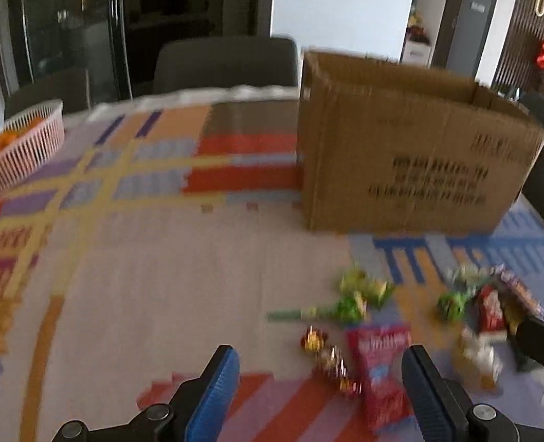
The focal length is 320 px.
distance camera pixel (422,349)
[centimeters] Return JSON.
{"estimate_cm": 9.4}

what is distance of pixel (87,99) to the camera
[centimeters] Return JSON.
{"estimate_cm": 69.4}

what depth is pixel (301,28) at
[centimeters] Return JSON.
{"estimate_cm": 121.0}

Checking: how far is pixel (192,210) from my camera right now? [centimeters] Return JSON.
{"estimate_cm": 34.6}

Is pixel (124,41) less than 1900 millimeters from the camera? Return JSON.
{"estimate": true}

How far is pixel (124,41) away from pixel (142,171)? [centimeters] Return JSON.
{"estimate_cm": 136.4}

